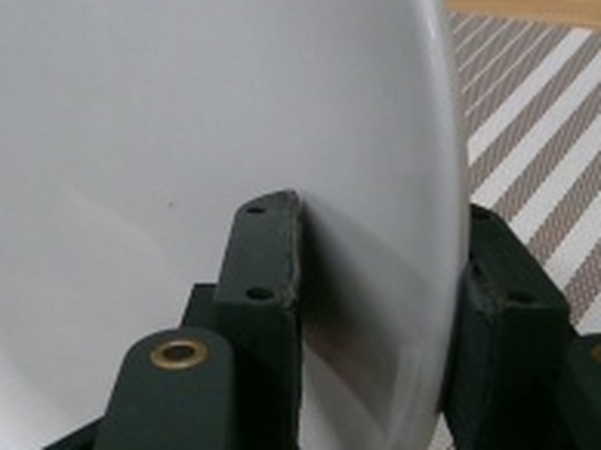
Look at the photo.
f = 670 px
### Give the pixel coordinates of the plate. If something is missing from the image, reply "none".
(118,140)

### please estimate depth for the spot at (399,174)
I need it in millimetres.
83 millimetres

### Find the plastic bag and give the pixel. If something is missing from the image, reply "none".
none

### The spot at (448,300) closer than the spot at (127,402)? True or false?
False

